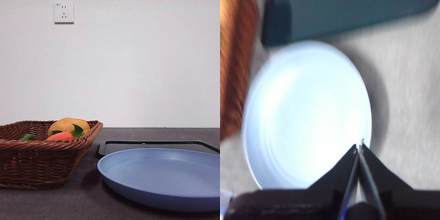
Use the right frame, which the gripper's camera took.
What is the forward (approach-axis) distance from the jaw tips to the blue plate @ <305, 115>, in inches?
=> About 5.9 inches.
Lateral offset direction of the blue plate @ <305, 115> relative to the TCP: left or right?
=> left
